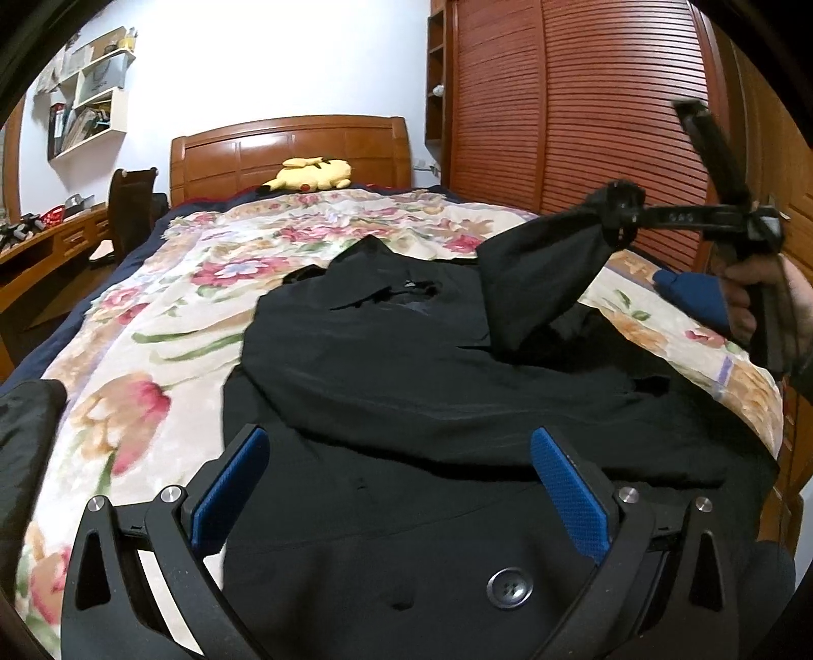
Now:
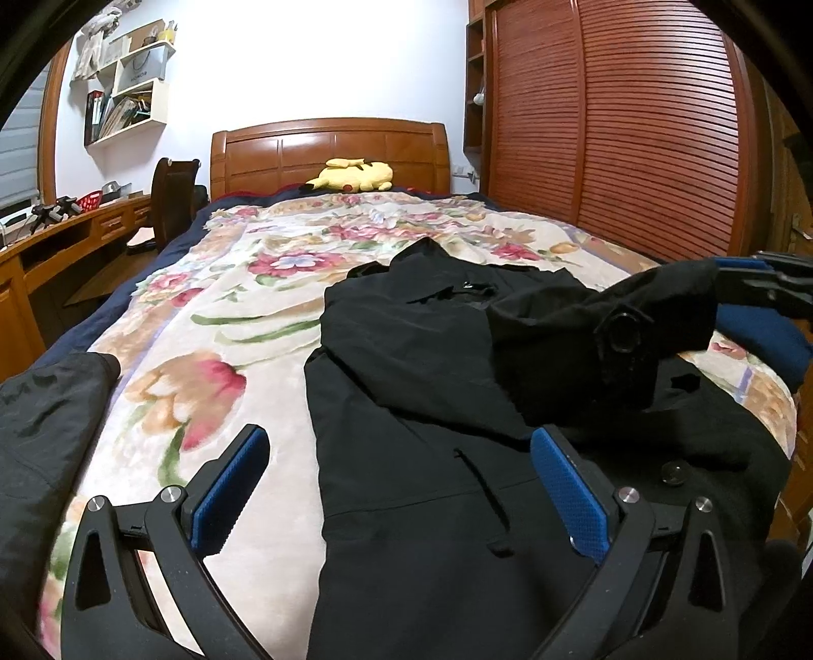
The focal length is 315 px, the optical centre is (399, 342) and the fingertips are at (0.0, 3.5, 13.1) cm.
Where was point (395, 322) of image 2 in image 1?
[306, 333]
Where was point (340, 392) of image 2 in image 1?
[249, 413]
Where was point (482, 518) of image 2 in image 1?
[377, 559]
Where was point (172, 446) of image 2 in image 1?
[105, 471]
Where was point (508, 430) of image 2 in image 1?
[428, 450]
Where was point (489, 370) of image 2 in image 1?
[409, 381]
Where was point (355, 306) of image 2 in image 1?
[270, 319]
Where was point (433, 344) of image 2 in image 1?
[349, 355]
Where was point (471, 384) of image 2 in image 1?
[385, 397]
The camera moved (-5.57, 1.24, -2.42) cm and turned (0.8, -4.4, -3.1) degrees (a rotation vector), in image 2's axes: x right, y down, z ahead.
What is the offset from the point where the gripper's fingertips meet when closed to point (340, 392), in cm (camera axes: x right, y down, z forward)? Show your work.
Match in image 1: (249, 413)
Lens distortion: too large to triangulate
Depth ≈ 26.1 cm
Right of the camera = (x - centre x) * depth / focal length = (340 - 399) * 26.1 / 315 = -4.9 cm
Down from the camera = (y - centre y) * depth / focal length = (392 - 342) * 26.1 / 315 = 4.1 cm
From the fingertips = (right, down, depth) - fingertips = (-4.9, 4.1, 26.1) - (0.0, 3.5, 13.1) = (-4.9, 0.6, 13.0) cm
Would the fingertips close on that exact spot? no
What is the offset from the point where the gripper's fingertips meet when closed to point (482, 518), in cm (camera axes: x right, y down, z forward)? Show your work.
Match in image 1: (377, 559)
Lens distortion: too large to triangulate
Depth ≈ 16.4 cm
Right of the camera ≈ 5.1 cm
Down from the camera ≈ 10.7 cm
From the fingertips = (right, down, depth) - fingertips = (5.1, 10.7, 16.4) - (0.0, 3.5, 13.1) = (5.1, 7.2, 3.3) cm
Would the fingertips close on that exact spot? no
